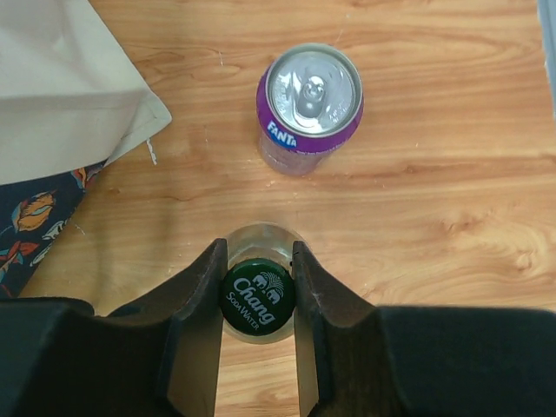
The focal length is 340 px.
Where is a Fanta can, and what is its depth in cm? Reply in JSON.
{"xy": [311, 104], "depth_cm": 18.8}
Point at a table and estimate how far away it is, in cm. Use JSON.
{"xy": [452, 174], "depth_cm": 30.6}
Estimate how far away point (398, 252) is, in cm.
29.8
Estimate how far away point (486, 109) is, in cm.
31.3
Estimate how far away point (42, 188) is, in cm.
20.0
